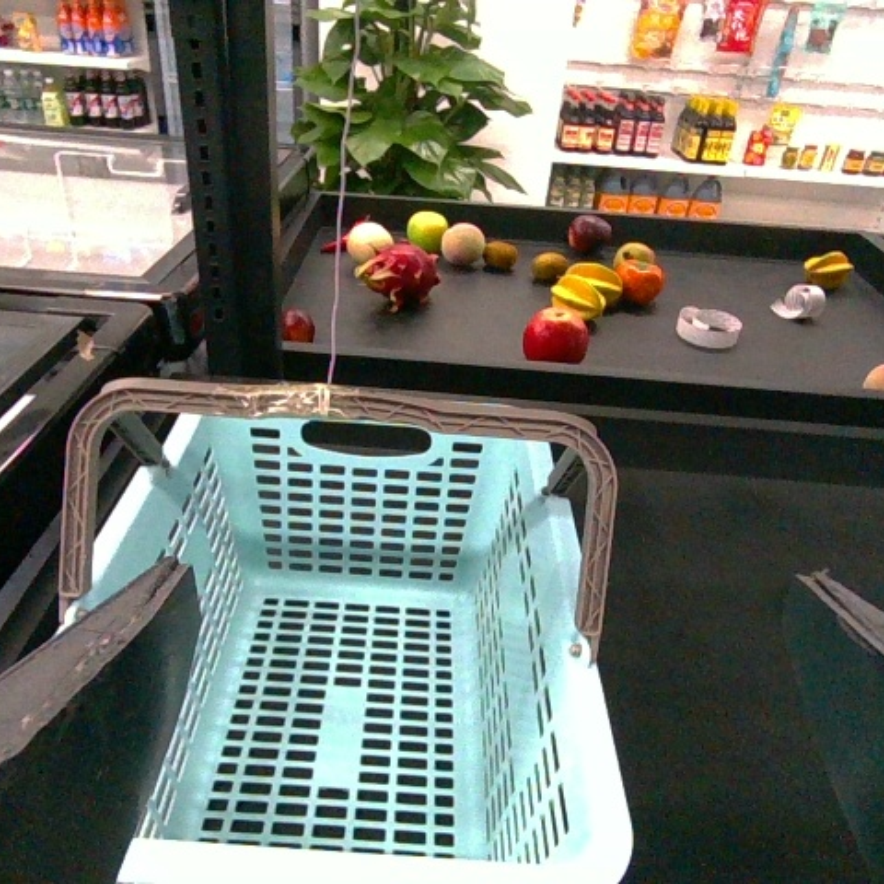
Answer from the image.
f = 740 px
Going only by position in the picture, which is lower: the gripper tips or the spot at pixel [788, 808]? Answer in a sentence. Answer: The spot at pixel [788, 808] is lower in the picture.
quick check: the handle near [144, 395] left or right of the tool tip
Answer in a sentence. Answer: To reach the handle near [144, 395], the hand has to go left.
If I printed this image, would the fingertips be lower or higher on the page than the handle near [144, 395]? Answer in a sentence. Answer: The fingertips are lower in the image.
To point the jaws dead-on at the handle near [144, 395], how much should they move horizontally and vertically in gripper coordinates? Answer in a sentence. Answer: In the end effector's frame, pointing the fingers straight at the handle near [144, 395] calls for a shift of 6.0 inches to the left and 3.8 inches down.
